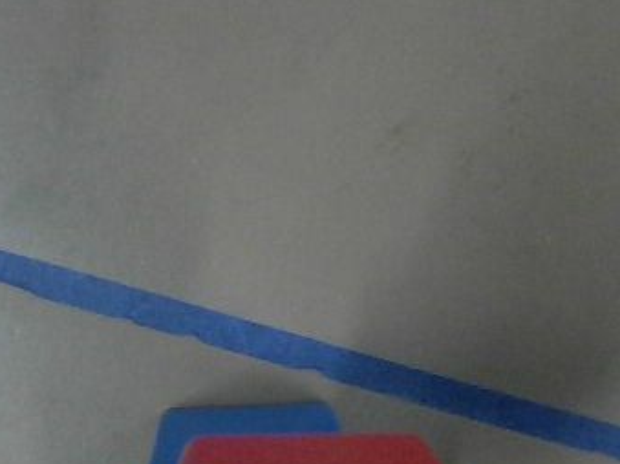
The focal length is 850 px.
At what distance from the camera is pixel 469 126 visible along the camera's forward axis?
9.15 inches

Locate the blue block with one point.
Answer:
[235,424]

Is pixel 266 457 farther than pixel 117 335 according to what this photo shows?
No

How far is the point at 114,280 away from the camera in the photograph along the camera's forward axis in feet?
0.748

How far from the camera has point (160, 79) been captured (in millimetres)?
223

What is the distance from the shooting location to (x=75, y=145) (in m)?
0.223

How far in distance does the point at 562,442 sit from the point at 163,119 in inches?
5.69

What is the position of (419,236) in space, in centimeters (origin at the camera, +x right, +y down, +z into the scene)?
(3.0, 0.1, 23.5)

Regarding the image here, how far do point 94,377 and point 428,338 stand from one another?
9.4cm

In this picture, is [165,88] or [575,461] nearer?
[165,88]

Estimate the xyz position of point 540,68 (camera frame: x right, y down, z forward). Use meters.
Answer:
(0.060, -0.043, 0.232)

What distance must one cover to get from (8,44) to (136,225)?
0.186 feet

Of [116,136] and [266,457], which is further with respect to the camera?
[116,136]

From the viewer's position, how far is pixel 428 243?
9.27 inches

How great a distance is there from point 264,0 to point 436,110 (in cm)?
5.3

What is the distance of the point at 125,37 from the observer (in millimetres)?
221

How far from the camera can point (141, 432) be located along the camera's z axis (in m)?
0.234

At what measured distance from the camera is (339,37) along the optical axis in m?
0.226
